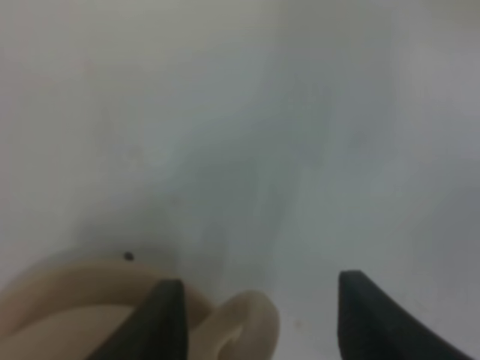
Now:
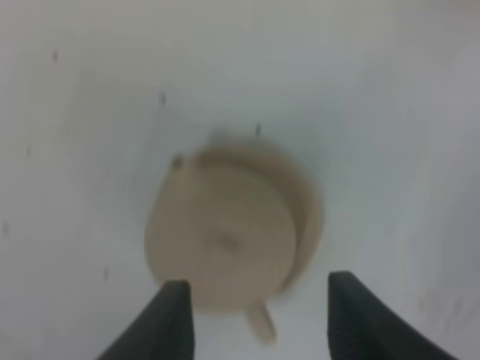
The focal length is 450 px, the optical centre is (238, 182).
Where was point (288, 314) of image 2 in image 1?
out of view
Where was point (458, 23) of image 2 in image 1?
[417, 16]
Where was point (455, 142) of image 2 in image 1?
[446, 207]
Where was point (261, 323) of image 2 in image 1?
out of view
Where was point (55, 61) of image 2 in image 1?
out of view
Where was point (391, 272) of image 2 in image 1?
out of view
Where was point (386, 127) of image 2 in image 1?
[334, 201]
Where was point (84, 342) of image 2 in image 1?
out of view
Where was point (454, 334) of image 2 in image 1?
out of view
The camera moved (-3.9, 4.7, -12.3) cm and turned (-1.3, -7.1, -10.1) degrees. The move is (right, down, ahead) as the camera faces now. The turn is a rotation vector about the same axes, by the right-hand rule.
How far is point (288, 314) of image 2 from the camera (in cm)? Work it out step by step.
Same point in image 1: out of view, so can't triangulate
Estimated depth ≈ 30.3 cm
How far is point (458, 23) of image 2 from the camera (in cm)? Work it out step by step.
Same point in image 1: (417, 16)
Lens distortion: small
With the camera's turn undone = (417, 16) rotated by (1.3, 7.1, 10.1) degrees = (517, 35)
Disparity in x = 517 − 458 = 59 px
Pixels from centre = 517 − 238 = 279 px
Depth = (focal length × move right − pixels from centre × move ahead) ÷ disparity = (450 × (-3.9) − 279 × (-12.3)) ÷ 59 = (-1755 − (-3431.7)) ÷ 59 = 1676.7 ÷ 59 = 28.4 cm
